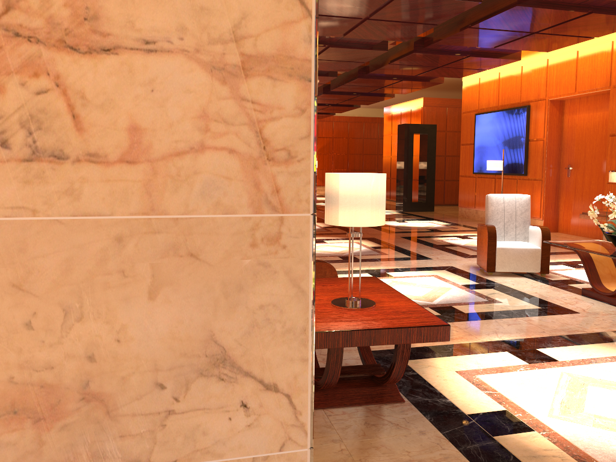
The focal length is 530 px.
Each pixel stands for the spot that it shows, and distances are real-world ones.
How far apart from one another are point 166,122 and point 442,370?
2.81 meters

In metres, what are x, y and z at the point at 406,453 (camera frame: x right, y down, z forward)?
(0.45, 1.12, 2.44)

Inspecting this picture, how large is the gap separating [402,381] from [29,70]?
278cm

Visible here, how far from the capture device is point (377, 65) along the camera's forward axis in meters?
11.0

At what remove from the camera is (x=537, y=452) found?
8.09 ft

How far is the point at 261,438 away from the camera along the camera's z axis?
4.32 ft

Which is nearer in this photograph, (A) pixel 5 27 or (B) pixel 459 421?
(A) pixel 5 27

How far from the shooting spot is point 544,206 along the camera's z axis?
10.7m

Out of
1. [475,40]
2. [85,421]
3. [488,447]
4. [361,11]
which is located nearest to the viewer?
[85,421]

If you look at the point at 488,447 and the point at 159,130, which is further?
the point at 488,447

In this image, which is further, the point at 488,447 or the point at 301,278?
the point at 488,447

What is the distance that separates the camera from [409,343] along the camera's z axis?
2592 millimetres

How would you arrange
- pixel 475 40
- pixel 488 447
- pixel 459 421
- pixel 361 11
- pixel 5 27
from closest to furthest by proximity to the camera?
pixel 5 27
pixel 488 447
pixel 459 421
pixel 361 11
pixel 475 40

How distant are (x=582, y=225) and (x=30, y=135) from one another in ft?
35.2

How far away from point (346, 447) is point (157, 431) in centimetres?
147

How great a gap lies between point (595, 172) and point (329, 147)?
17.4 meters

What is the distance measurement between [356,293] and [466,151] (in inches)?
433

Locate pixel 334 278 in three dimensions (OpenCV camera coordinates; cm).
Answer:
(18, 47, 368)

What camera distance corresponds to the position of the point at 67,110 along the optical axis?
1146mm

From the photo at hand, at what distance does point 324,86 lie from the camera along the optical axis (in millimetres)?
14892

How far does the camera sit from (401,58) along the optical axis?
9828 millimetres

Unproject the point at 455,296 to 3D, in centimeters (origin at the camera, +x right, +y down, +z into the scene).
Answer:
(149, 88, 538)

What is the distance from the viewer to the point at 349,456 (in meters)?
2.41
